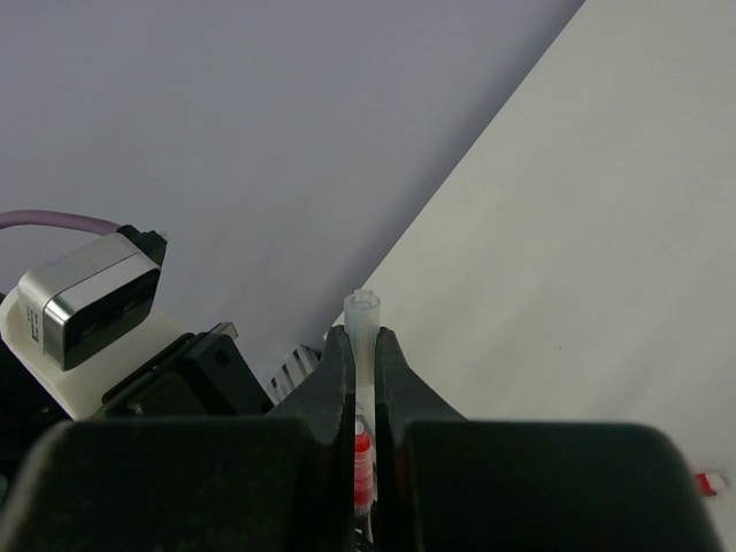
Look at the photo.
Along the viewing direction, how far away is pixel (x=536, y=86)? Approximately 59.2 cm
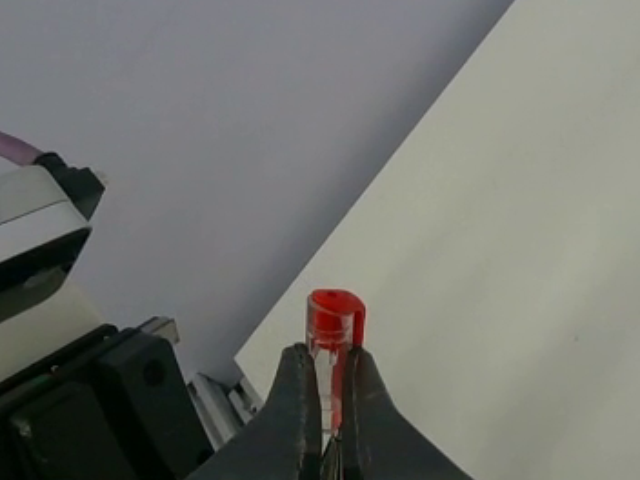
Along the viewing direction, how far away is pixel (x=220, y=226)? Approximately 69.3 cm
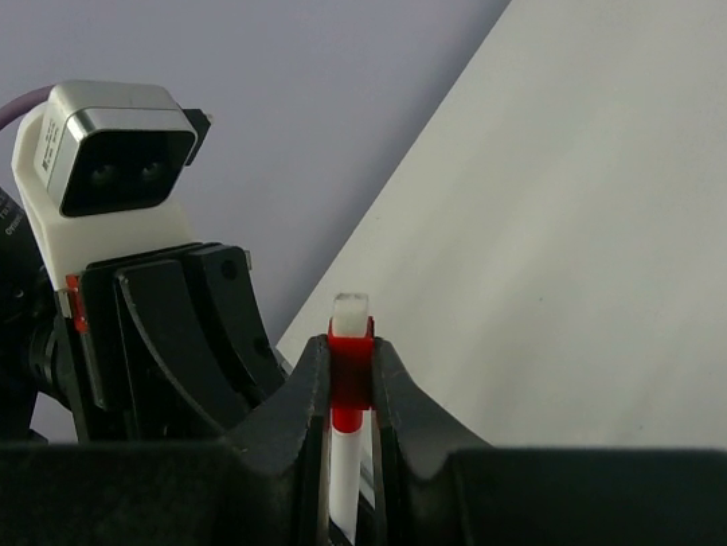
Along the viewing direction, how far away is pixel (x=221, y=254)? Approximately 20.1 cm
